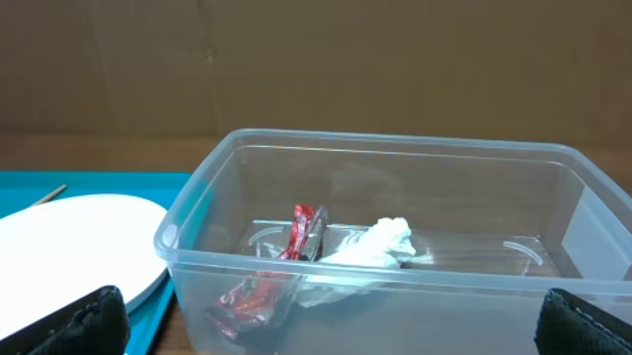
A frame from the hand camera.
How far is the red printed snack wrapper in front of your fingers, counting only the gripper's forward direction? No need to be exact.

5 in

My fingers vs the red printed snack wrapper: how far apart, left to right? No need to be exact.

left by 2 in

